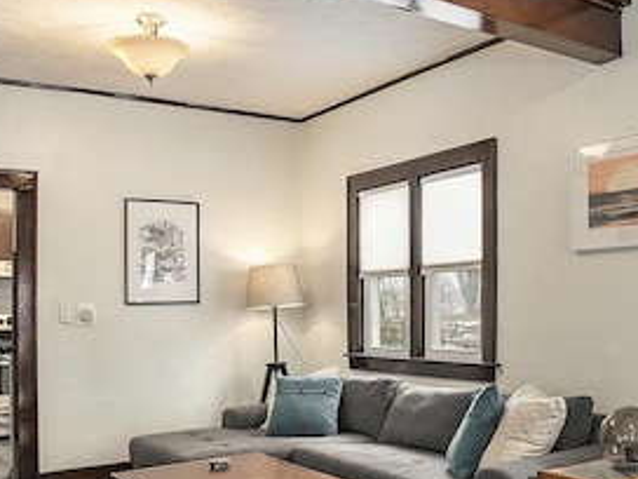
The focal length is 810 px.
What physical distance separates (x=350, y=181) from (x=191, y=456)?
88.3 inches

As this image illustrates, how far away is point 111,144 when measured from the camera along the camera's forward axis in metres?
5.82

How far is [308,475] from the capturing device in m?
3.61

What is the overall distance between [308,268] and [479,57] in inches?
91.1

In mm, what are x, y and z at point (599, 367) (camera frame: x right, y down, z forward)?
(1338, 607, 3697)

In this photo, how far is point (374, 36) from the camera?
4510 mm

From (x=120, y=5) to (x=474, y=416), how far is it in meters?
2.54

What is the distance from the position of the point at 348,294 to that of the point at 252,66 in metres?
1.65

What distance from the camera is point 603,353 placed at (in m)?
3.68

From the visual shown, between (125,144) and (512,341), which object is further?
(125,144)

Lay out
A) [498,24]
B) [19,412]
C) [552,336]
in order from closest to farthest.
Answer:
[498,24] → [552,336] → [19,412]

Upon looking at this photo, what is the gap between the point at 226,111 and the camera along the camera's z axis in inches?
245

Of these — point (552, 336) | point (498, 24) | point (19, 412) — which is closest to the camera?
point (498, 24)

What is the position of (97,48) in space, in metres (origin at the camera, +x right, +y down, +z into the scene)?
(-1.17, -1.02, 4.86)

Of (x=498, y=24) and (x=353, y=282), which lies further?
(x=353, y=282)

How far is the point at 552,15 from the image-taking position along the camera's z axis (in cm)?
347

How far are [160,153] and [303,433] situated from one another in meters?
2.26

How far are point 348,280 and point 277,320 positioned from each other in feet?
2.61

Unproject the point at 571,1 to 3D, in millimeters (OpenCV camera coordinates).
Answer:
(1099, -1030, 3534)

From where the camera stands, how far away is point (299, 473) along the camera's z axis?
3669 mm

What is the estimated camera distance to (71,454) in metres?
5.50

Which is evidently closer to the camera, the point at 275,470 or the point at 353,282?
the point at 275,470

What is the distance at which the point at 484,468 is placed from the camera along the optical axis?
312 cm
